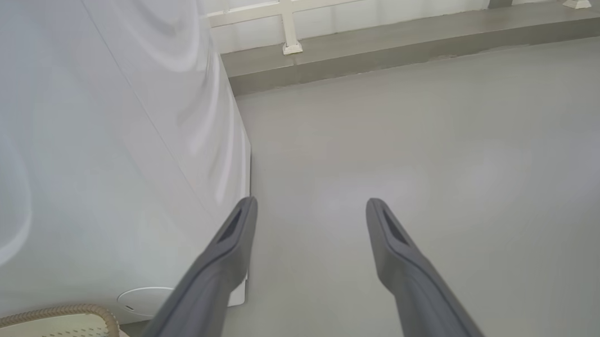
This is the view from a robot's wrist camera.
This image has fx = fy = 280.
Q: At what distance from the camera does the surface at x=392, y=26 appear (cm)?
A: The depth at the surface at x=392, y=26 is 98.9 cm.
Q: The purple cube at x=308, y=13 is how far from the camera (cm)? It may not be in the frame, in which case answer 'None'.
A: None
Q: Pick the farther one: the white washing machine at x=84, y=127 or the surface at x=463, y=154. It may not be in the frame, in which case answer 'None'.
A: Of the white washing machine at x=84, y=127 and the surface at x=463, y=154, the more distant from the viewpoint is the surface at x=463, y=154.
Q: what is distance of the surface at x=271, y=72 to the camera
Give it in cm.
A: The distance between the lens and the surface at x=271, y=72 is 86.0 cm.
